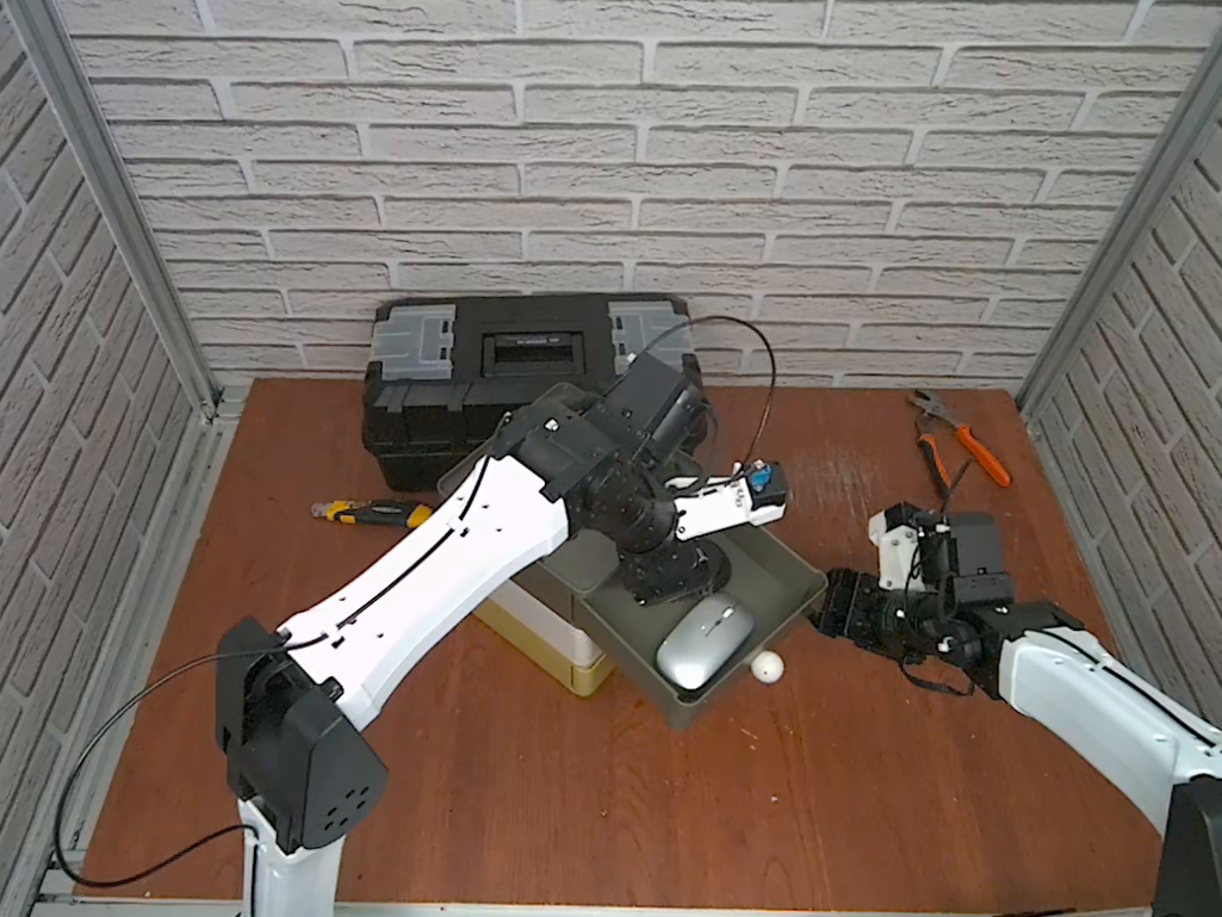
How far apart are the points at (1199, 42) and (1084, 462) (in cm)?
50.3
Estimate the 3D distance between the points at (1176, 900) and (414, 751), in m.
0.665
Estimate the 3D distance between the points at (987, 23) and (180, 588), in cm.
108.0
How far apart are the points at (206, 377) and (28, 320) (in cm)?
36.2
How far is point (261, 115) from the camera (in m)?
0.953
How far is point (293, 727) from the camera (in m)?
0.454
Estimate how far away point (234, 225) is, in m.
1.061
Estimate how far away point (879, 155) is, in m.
0.987
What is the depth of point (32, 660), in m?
0.884
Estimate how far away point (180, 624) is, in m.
1.005
